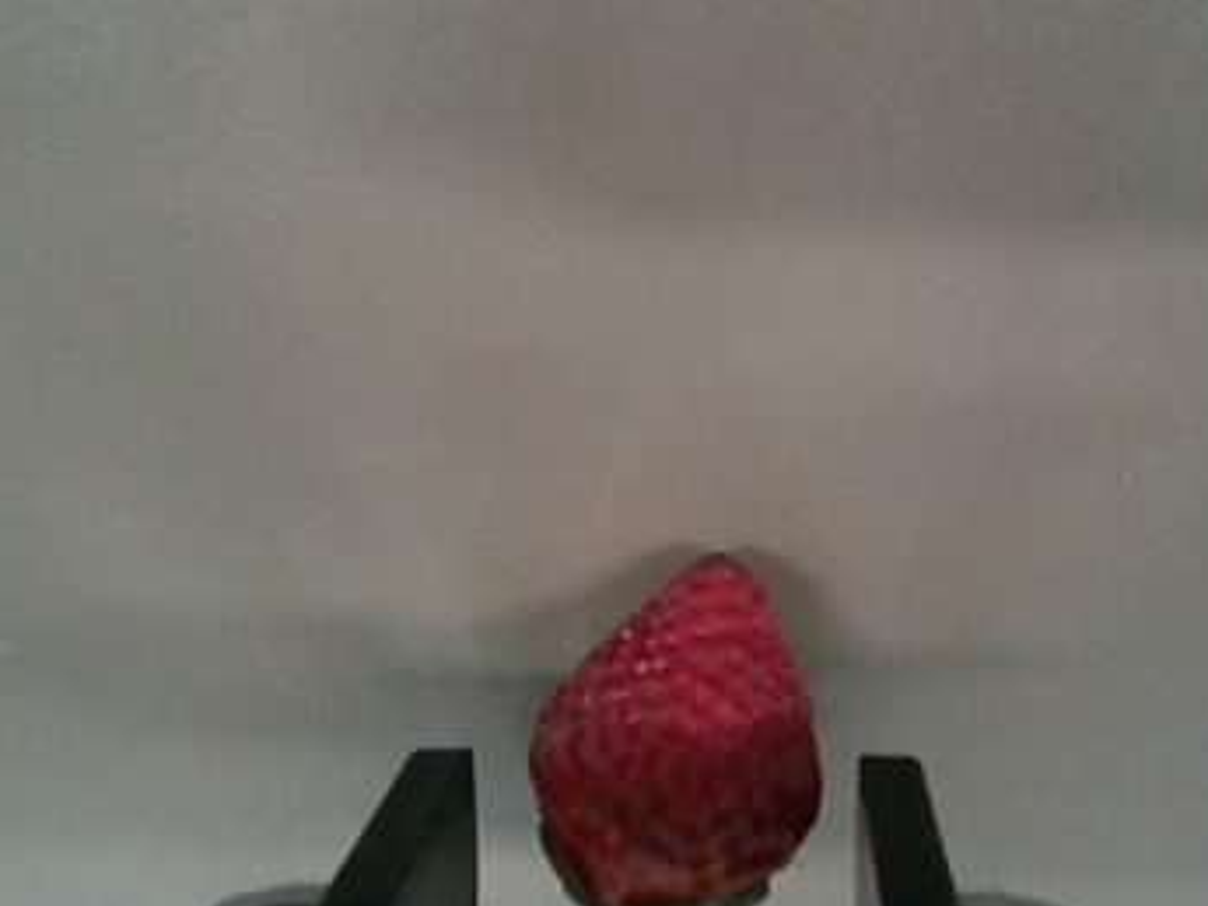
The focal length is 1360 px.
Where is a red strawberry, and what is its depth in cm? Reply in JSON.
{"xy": [677, 778], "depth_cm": 14.0}
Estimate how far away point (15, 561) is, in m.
0.156
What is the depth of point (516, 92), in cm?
13.6
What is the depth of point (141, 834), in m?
0.173
